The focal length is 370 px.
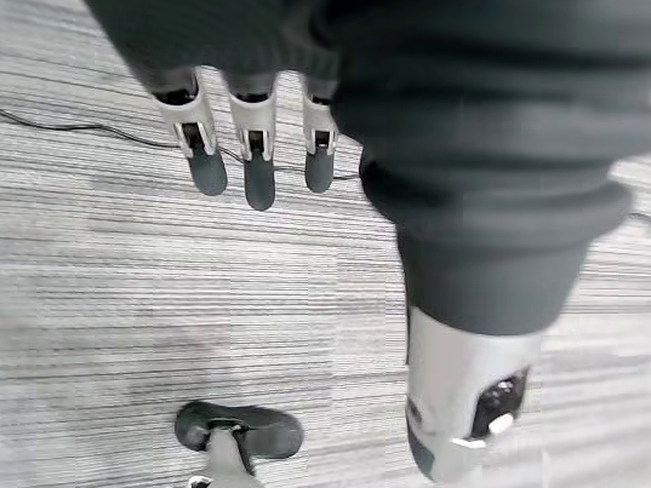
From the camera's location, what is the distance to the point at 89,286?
0.492 metres

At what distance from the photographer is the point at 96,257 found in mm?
498

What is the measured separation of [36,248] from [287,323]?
36.0 centimetres

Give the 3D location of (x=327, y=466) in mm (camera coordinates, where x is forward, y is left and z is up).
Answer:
(593, -3, -374)

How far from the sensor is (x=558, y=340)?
2.747 feet

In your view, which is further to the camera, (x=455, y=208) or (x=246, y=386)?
(x=246, y=386)

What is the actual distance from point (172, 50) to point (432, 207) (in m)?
0.059

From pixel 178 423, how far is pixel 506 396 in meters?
0.540

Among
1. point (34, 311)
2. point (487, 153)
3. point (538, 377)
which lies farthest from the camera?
point (538, 377)

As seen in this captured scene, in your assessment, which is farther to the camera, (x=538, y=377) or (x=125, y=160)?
(x=538, y=377)

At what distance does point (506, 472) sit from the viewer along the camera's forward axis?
74.2 cm

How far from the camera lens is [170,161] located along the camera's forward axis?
21.38 inches

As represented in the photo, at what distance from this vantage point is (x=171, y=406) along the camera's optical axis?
0.515m

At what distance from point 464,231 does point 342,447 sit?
0.643m

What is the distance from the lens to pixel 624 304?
955 mm

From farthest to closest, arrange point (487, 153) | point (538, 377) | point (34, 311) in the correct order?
1. point (538, 377)
2. point (34, 311)
3. point (487, 153)

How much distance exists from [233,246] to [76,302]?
223 mm

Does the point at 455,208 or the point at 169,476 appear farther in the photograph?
the point at 169,476

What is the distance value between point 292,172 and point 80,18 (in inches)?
13.84

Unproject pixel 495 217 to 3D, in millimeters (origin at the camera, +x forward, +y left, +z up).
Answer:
(64, -29, 5)

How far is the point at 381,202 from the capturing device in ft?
0.247

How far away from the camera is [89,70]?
1.683ft

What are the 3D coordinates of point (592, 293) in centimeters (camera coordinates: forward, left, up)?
(89.9, -64.5, -12.1)
